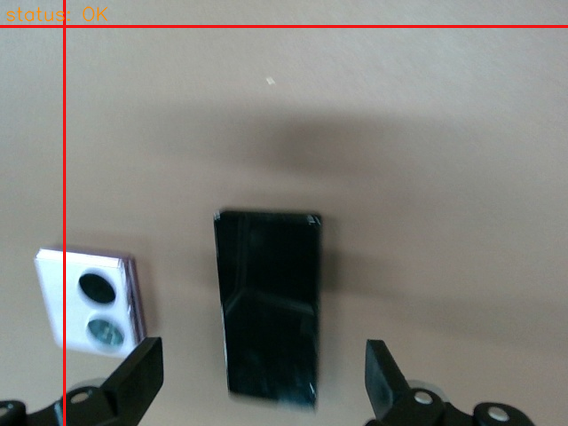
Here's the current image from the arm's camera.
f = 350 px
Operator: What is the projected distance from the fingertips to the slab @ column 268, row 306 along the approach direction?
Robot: About 6.6 centimetres
